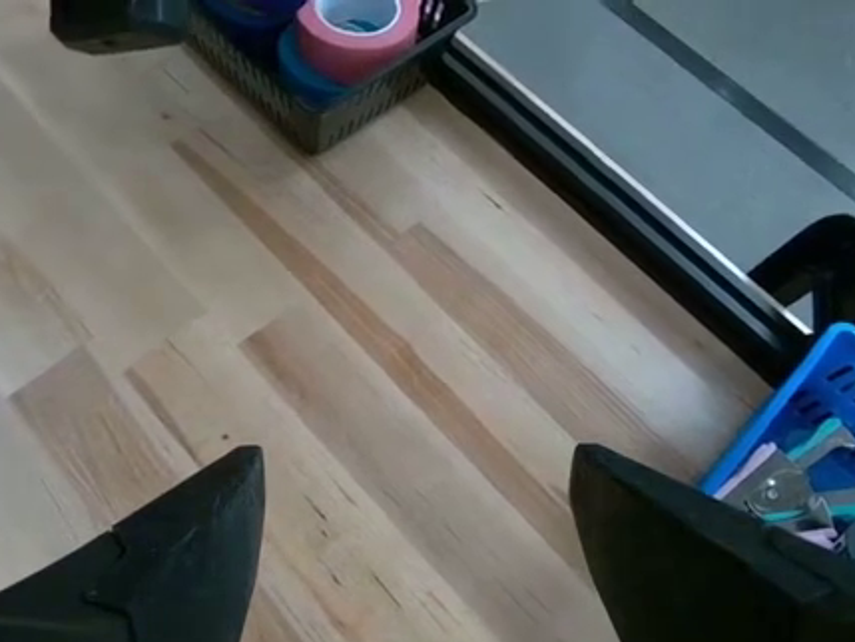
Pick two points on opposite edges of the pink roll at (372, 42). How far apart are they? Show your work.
Physical size ≈ 5.6 cm
Edge pixels: (299, 42), (413, 42)
Size in the image = 413 − 299 = 114 px
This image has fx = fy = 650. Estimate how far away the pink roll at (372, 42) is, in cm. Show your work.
Distance = focal length × physical size ÷ size in the image = 650 × 5.6 ÷ 114 = 31.9 cm
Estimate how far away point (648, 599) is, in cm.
8.3
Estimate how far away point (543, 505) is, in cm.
28.2
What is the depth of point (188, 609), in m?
0.072
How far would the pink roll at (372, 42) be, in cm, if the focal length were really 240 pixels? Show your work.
Distance = focal length × physical size ÷ size in the image = 240 × 5.6 ÷ 114 = 11.8 cm
